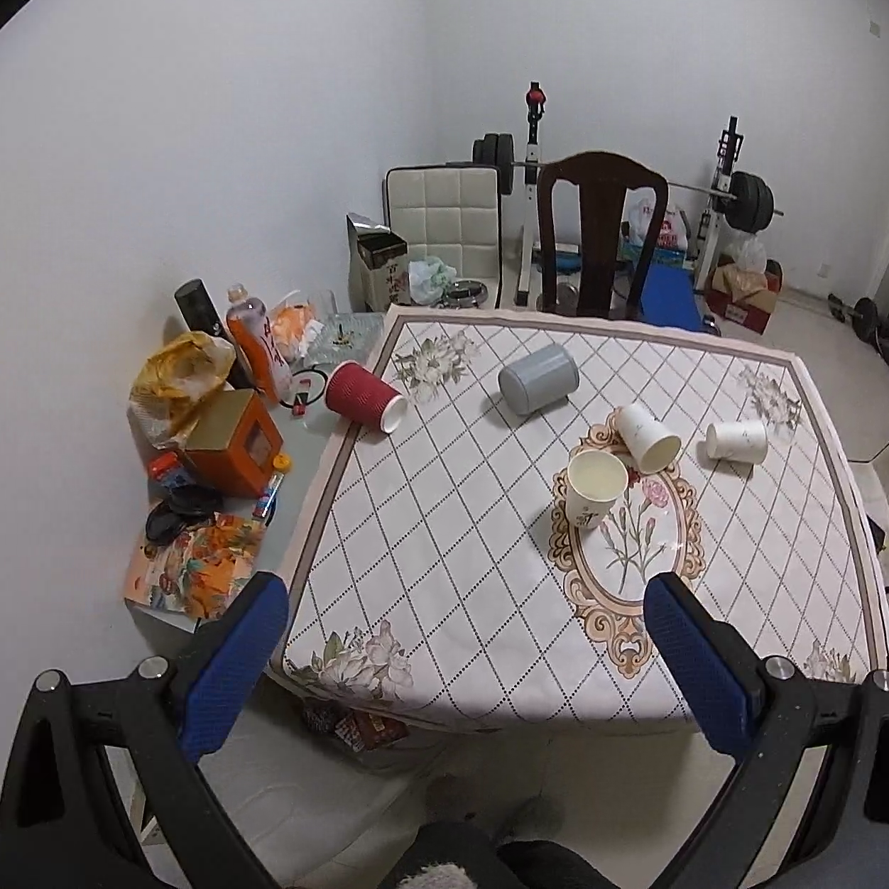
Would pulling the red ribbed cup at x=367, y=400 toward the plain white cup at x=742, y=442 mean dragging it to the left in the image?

No

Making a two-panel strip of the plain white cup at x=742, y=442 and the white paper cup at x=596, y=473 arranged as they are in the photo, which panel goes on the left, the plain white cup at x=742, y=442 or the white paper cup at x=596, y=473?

The white paper cup

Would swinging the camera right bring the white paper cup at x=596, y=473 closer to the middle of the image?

Yes

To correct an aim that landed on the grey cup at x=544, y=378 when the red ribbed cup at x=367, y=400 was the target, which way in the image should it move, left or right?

Left

